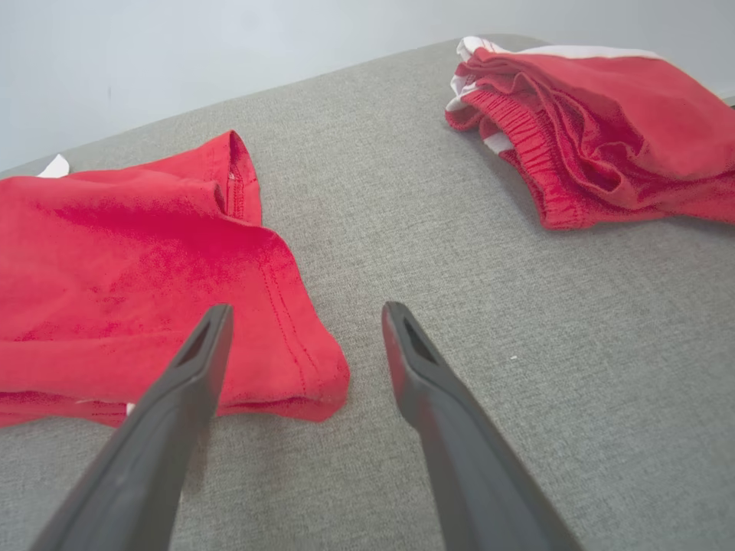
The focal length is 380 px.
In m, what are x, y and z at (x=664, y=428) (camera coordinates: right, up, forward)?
(0.108, -0.056, 0.141)

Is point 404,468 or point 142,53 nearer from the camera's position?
point 404,468

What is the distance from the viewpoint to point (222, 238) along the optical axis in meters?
0.190

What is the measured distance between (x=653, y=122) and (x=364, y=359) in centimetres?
17.1

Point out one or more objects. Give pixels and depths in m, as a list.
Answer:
- garment [289,367]: 0.148 m

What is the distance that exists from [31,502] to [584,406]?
22.2 cm

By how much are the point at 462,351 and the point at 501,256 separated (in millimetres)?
56

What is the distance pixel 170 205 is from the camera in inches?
7.22

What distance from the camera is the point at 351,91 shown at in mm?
335

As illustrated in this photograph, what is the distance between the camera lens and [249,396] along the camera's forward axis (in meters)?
0.139

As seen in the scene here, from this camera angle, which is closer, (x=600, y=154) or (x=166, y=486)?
(x=166, y=486)

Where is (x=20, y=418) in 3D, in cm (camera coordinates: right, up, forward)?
(-15.6, -6.4, 14.1)

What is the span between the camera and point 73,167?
0.298 meters

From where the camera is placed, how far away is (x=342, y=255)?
0.641 ft

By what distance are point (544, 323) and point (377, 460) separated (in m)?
0.092

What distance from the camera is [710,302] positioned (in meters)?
0.172

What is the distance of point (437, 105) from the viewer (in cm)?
29.4

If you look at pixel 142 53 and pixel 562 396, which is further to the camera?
pixel 142 53
